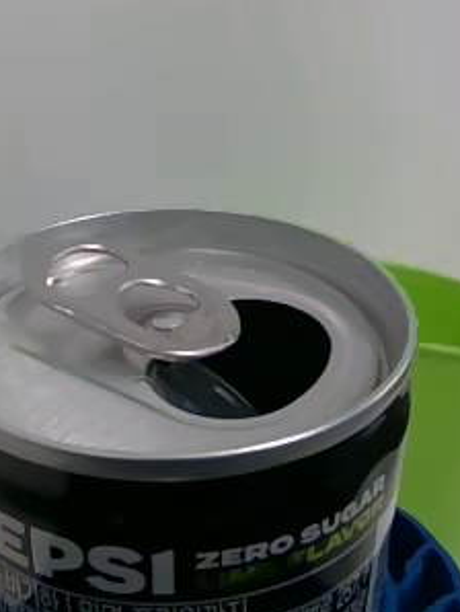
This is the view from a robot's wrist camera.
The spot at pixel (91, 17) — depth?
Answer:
The depth is 15.7 inches.
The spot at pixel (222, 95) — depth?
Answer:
The depth is 18.2 inches.
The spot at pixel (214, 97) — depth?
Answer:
The depth is 18.1 inches.
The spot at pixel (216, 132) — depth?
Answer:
The depth is 18.5 inches.
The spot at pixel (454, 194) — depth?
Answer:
The depth is 24.6 inches.
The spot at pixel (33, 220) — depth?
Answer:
The depth is 16.5 inches.
